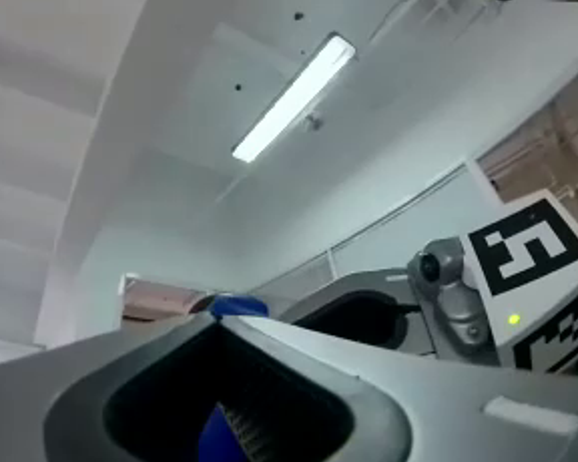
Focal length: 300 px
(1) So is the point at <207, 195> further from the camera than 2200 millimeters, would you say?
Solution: Yep
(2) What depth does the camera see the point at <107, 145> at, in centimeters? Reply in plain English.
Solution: The distance from the camera to the point at <107, 145> is 98.8 centimeters.
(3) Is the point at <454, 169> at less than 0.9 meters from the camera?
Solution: Nope
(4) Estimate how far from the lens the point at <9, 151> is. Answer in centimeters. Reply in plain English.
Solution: The estimated depth of the point at <9, 151> from the camera is 219.4 centimeters.
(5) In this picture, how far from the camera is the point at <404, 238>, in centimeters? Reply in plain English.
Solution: The distance from the camera to the point at <404, 238> is 236.3 centimeters.
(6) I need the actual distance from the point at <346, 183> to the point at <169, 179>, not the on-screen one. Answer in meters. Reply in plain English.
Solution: The vector from the point at <346, 183> to the point at <169, 179> has a length of 1.937 meters.
